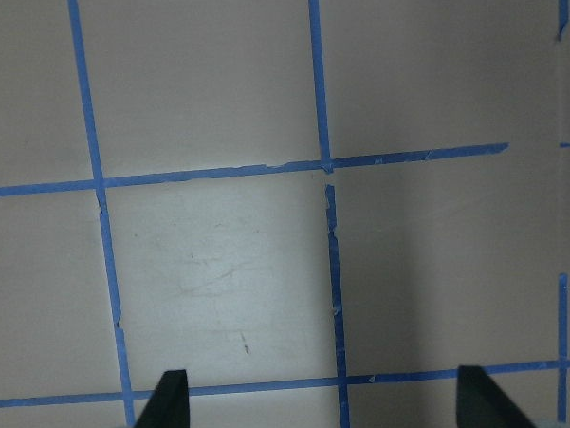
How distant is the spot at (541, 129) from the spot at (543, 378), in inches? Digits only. 10.7
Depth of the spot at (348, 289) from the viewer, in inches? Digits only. 18.7
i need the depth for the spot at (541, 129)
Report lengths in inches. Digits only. 17.7
